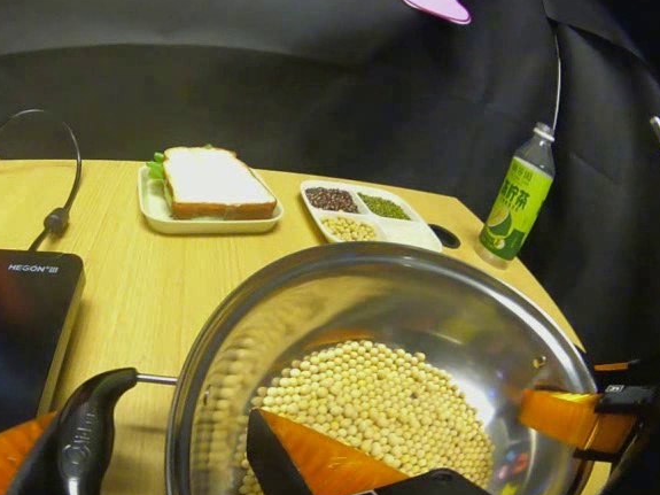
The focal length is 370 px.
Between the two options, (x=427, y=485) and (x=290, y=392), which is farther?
(x=290, y=392)

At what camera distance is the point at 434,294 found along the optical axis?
25.4 cm

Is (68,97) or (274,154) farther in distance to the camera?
(274,154)

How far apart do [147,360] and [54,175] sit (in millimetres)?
356

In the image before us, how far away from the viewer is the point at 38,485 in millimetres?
60

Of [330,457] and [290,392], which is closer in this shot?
[330,457]

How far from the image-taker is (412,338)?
0.257 meters

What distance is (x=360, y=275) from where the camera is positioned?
23.3cm

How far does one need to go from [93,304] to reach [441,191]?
0.750 metres

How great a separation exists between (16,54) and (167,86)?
0.260m

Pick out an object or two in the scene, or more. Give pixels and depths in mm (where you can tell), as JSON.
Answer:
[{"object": "sandwich", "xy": [212, 183], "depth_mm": 365}, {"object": "table", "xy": [138, 271], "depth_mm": 266}, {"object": "pot", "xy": [390, 420]}]

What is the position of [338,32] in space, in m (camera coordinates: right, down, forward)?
(0.060, -0.408, 0.541)

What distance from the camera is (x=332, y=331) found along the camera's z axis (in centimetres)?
23.4

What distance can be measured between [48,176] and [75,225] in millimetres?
158

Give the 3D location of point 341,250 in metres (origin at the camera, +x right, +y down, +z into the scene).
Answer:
(0.007, 0.002, 0.225)

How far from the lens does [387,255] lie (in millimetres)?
239

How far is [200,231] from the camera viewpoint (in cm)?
33.1

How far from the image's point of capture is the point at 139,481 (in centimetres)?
13.2
